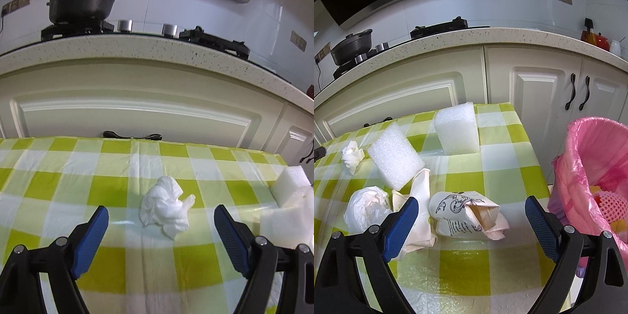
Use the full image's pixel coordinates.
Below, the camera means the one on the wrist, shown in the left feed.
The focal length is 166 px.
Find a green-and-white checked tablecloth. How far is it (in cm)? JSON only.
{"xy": [36, 182], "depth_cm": 21.2}
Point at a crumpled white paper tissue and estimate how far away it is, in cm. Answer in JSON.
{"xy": [165, 212], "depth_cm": 17.4}
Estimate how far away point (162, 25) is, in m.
0.582
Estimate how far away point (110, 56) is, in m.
0.213
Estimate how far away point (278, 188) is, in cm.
26.0
